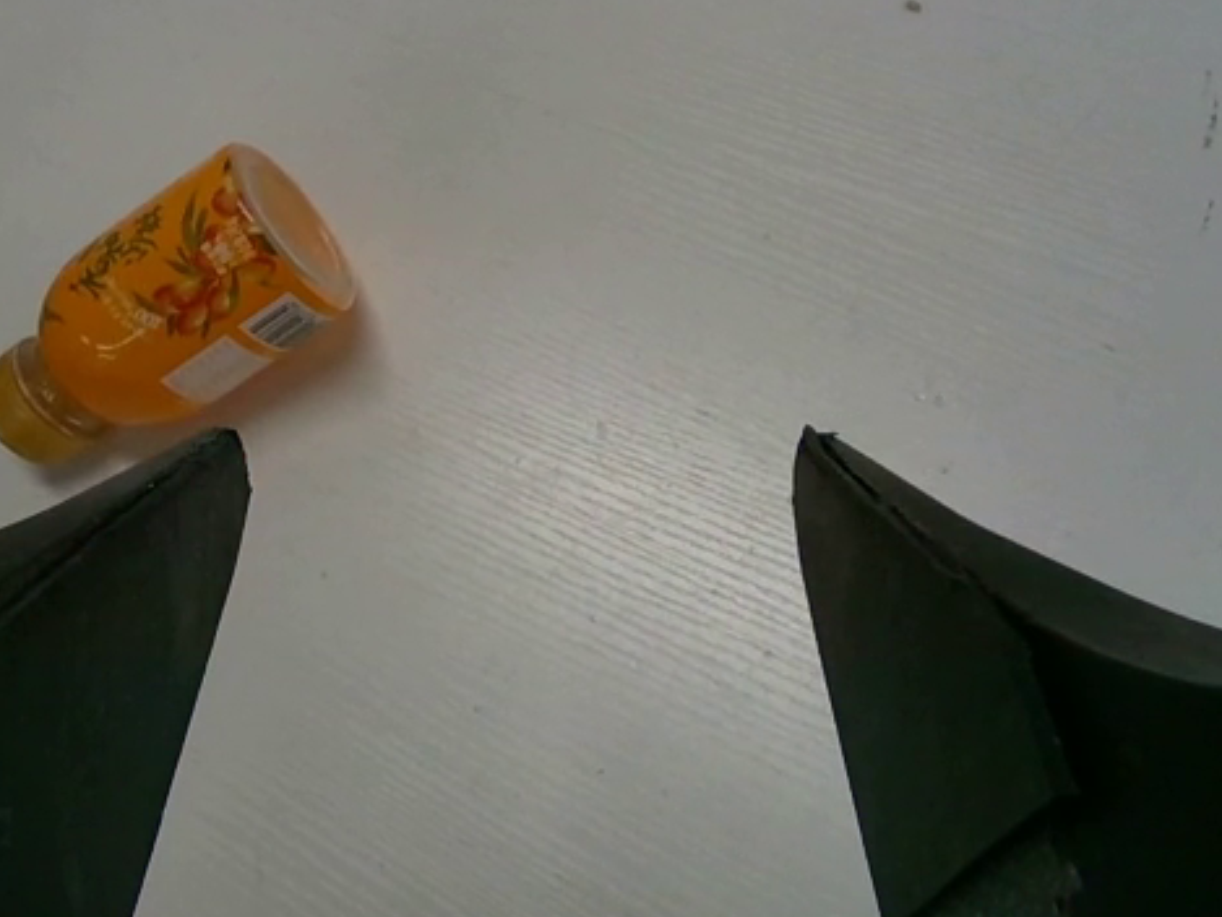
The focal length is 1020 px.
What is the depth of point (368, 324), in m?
0.360
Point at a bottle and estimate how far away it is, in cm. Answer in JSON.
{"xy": [222, 274], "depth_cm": 29.7}
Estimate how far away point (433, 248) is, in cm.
36.9
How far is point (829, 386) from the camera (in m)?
0.333
